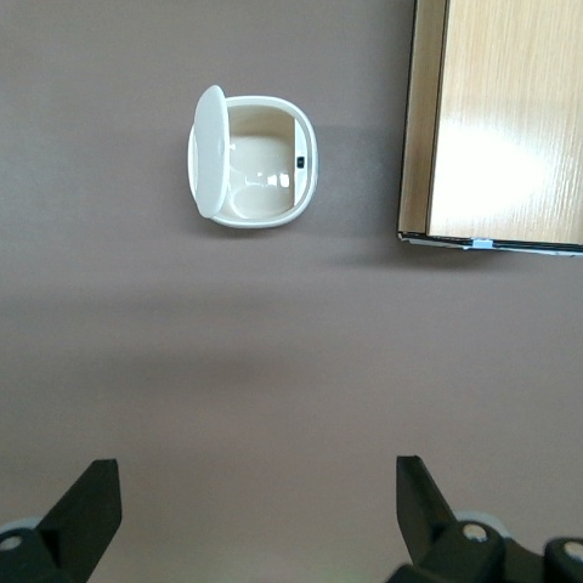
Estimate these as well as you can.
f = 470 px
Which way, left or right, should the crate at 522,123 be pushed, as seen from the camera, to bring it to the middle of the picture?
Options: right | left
left
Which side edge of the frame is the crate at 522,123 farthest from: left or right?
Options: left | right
left
